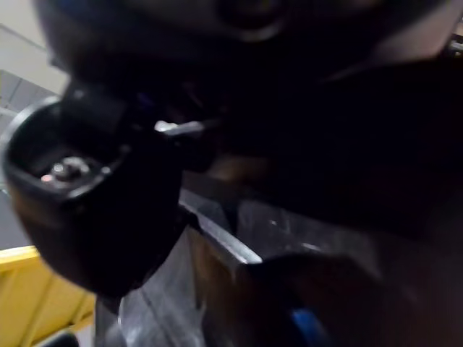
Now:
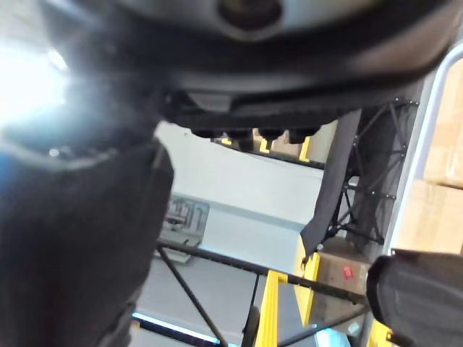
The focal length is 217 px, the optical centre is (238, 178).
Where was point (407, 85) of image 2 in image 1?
moved
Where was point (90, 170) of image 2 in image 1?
moved
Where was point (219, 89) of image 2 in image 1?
moved
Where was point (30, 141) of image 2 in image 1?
moved
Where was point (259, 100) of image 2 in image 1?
moved
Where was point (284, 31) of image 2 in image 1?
moved
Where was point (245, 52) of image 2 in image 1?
moved
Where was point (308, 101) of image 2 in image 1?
moved
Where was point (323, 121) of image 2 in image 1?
moved
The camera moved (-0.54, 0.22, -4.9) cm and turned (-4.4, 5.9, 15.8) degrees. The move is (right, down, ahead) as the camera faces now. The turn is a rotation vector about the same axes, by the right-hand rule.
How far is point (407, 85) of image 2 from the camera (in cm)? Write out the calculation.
Same point in image 1: it moved, so can't triangulate
Estimated depth ~ 5.8 cm
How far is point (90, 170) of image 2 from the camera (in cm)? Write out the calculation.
Same point in image 1: it moved, so can't triangulate
Estimated depth ~ 4.9 cm
